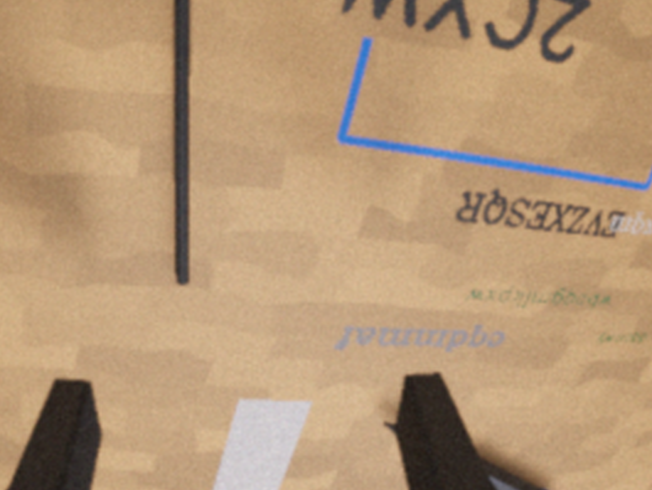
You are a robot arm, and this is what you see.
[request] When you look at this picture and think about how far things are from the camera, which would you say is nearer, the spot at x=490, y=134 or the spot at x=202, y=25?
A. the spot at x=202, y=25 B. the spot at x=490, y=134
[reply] A
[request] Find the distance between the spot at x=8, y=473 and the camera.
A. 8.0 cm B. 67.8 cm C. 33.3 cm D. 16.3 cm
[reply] D
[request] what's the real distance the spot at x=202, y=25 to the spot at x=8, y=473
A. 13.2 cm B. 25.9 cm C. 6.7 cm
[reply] A
